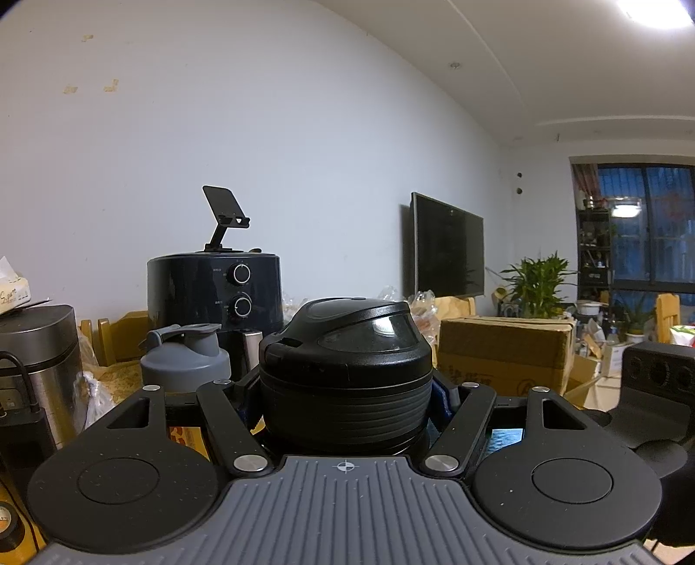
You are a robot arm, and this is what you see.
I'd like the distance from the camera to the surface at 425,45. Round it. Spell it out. One hundred forty-eight centimetres.
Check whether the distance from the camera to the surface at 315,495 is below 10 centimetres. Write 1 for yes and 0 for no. 1
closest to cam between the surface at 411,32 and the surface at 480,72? The surface at 411,32.
